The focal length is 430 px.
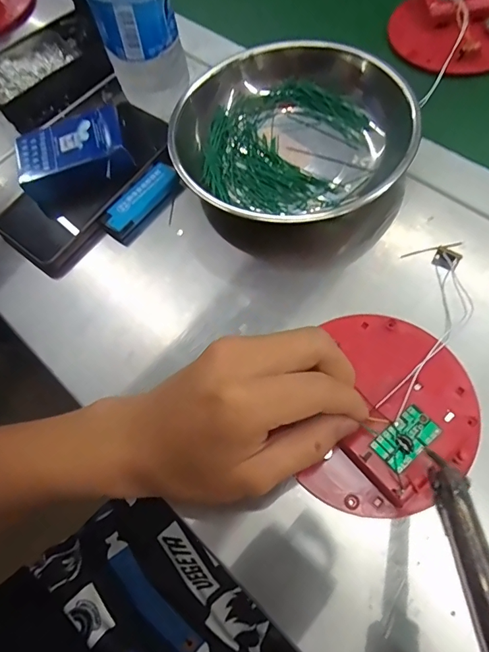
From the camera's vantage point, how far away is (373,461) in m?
0.236

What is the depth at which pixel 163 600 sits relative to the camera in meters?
0.349

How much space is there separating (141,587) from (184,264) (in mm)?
266

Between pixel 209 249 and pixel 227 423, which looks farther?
pixel 209 249

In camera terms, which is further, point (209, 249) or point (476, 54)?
point (476, 54)

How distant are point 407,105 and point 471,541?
11.58 inches

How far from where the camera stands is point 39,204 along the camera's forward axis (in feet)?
1.164

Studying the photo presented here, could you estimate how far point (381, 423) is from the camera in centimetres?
24.2

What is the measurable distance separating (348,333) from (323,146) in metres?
0.176

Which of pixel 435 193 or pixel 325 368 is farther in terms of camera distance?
pixel 435 193

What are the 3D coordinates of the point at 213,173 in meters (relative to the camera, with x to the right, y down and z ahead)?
(-0.025, -0.126, 0.352)

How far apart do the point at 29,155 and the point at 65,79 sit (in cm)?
12.1

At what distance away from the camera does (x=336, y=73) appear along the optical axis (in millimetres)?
332

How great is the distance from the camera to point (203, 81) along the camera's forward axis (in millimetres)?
361

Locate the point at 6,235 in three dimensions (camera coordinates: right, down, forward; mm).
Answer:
(-194, -74, 347)

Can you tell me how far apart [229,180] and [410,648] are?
36.0 cm

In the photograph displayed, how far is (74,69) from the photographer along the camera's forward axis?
416mm

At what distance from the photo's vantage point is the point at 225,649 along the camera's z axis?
0.344 metres

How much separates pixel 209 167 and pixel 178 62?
102 mm

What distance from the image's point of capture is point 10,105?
15.69 inches

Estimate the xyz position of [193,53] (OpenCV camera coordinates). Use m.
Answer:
(-0.053, -0.282, 0.440)

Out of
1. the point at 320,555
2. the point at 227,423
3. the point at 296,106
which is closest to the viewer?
the point at 227,423

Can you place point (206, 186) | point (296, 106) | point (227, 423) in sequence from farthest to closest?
point (296, 106) → point (206, 186) → point (227, 423)
